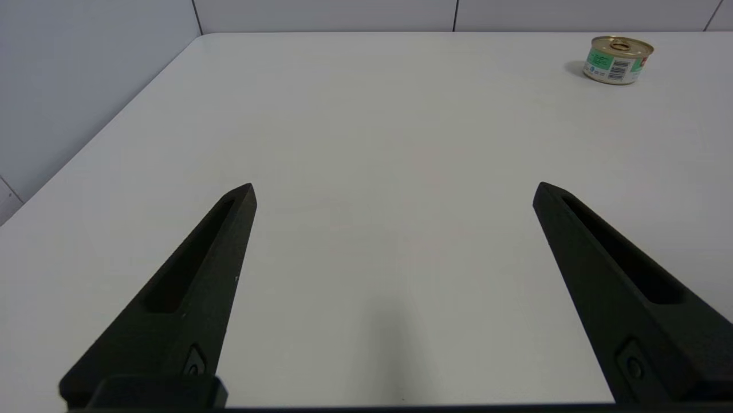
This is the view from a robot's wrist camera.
Prompt: Please report the distance between the lens and the point at (90, 257). Measure in inches.
Response: About 9.1 in

Prompt: Checking: how far is the point at (91, 261) from my camera right now, in inches?
Response: About 9.0 in

Prompt: In this picture, how far from the camera is the point at (678, 59), in inches?
Response: About 19.7 in

